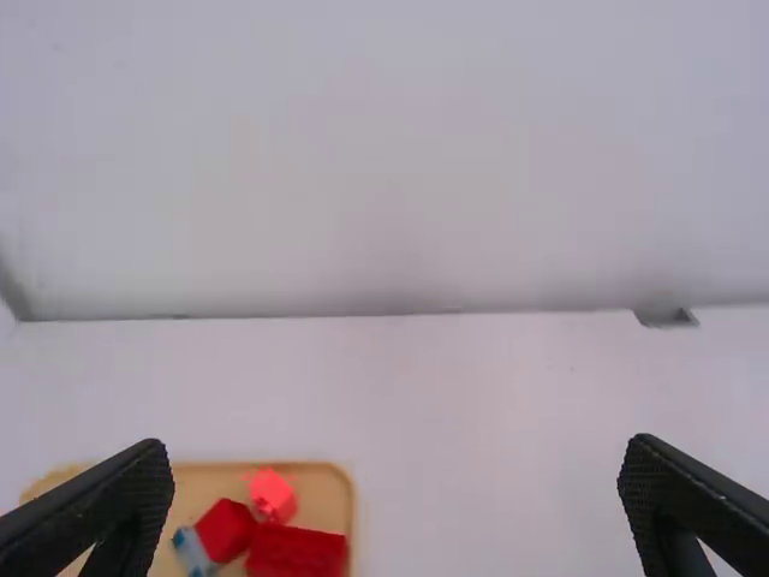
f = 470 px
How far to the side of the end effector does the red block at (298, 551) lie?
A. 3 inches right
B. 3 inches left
B
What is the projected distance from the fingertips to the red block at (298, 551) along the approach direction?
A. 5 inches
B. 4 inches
A
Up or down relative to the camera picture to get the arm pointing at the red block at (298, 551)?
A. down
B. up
A
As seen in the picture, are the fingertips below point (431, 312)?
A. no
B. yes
B
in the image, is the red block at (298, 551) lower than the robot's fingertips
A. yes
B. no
A
